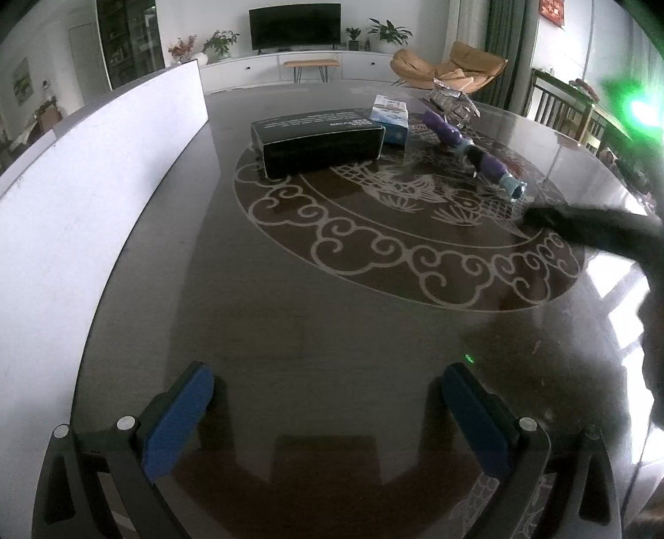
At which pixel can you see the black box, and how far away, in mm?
[319, 144], 185 mm

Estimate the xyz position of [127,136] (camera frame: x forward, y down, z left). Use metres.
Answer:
(0.155, -0.112, 0.165)

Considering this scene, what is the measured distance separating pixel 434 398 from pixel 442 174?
0.18 m

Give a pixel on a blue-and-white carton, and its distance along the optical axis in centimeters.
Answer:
[390, 117], 23.5 centimeters

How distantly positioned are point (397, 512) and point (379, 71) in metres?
2.94

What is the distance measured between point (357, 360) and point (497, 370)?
0.07m

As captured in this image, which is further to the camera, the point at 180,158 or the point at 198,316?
the point at 180,158

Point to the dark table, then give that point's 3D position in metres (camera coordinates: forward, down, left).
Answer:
[333,312], at (0.125, 0.020, -0.001)

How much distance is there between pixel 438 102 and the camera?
11.29 inches

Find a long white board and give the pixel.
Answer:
(89, 192)

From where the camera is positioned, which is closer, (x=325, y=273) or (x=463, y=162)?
(x=325, y=273)

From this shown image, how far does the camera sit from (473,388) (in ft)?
0.26

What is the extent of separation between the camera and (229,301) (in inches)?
5.04

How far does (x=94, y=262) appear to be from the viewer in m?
0.13

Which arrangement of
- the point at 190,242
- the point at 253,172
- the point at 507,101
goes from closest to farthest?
the point at 190,242 < the point at 253,172 < the point at 507,101

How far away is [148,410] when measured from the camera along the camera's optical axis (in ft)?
0.21

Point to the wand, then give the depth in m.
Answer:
(488, 161), 0.195 m

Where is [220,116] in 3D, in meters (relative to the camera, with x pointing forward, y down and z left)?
(0.325, -0.224, 0.158)

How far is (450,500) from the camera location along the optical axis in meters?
0.07

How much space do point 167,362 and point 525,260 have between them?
0.22 metres

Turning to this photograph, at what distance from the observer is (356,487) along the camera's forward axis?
76mm

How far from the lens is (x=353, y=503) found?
7.2 cm
